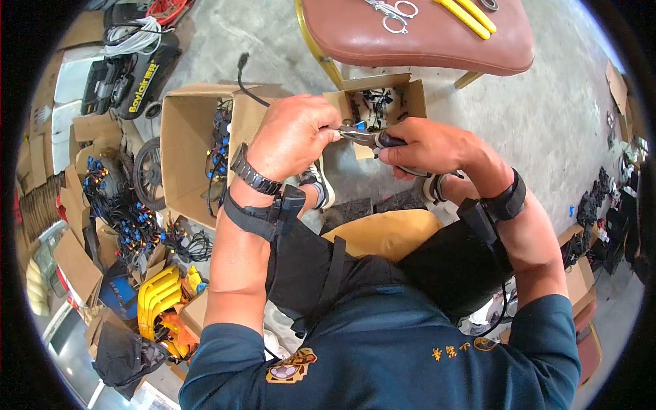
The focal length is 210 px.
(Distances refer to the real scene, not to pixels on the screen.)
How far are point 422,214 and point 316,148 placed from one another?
0.34m

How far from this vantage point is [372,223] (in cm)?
50.5

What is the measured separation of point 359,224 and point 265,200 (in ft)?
1.07

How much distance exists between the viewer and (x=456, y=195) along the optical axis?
525mm

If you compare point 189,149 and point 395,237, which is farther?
point 189,149

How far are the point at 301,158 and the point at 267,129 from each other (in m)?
0.05

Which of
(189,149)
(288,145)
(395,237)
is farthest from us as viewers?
(189,149)

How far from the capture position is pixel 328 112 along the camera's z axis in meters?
0.21

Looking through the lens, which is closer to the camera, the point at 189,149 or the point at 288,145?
the point at 288,145

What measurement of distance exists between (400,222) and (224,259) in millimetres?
375

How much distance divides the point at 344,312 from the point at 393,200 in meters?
0.46

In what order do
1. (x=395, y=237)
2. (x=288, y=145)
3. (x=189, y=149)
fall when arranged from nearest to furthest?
(x=288, y=145) → (x=395, y=237) → (x=189, y=149)

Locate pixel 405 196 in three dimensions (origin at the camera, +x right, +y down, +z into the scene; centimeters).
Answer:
(24.4, -4.3, 68.5)

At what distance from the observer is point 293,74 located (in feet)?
2.05

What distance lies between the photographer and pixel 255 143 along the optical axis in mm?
210

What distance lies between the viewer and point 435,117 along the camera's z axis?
0.62m

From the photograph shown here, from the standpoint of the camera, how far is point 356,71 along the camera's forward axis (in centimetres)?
59.4

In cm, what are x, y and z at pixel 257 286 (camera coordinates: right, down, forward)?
(-11.4, 11.8, 28.6)

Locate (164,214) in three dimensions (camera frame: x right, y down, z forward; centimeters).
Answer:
(-91.3, 3.1, 86.5)

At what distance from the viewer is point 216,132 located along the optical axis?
0.73 meters

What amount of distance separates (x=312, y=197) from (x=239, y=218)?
41.7 cm

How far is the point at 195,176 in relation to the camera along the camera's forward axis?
684 mm
